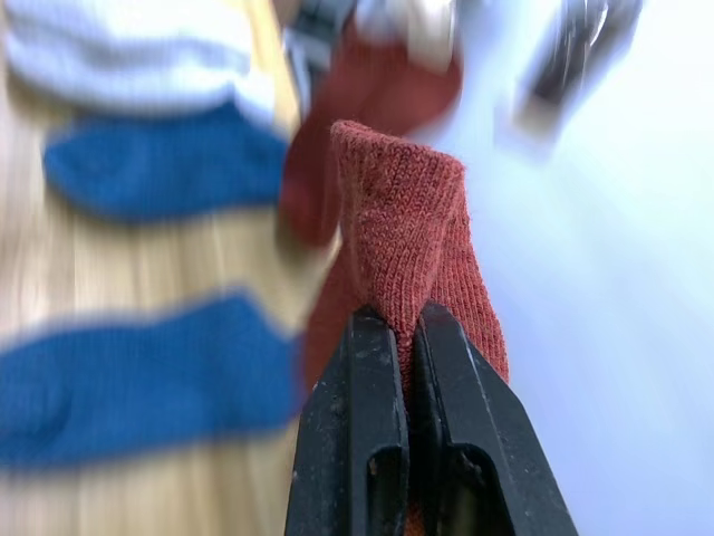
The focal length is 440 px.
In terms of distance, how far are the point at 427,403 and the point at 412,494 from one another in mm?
15

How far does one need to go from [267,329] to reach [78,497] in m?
0.144

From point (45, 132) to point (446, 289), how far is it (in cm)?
34.1

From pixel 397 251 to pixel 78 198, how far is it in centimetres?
29.5

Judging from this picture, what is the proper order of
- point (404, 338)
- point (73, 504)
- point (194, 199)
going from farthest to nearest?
1. point (194, 199)
2. point (73, 504)
3. point (404, 338)

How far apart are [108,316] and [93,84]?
0.623ft

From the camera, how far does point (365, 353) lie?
7.1cm

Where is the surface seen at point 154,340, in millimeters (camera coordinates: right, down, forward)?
(-129, 48, 277)

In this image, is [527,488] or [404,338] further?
[404,338]

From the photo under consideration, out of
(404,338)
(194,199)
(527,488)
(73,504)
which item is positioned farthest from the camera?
(194,199)

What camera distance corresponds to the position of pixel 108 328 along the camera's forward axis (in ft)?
0.882

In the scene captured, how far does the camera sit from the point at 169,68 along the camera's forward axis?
0.362 metres

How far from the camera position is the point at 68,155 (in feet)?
1.009

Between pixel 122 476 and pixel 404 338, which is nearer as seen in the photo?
pixel 404 338

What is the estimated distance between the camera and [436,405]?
6.4 centimetres

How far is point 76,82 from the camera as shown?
332 millimetres

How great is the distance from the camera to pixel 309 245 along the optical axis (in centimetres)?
37.0

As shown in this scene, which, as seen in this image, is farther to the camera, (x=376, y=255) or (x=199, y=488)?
(x=199, y=488)

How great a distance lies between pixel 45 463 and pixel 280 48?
0.442 m

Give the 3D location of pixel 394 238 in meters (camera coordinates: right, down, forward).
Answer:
(0.008, -0.005, 0.088)

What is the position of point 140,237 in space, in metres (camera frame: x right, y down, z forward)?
(-0.155, -0.020, 0.310)

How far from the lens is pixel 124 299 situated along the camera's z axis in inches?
11.18

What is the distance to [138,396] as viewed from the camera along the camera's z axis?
10.09 inches
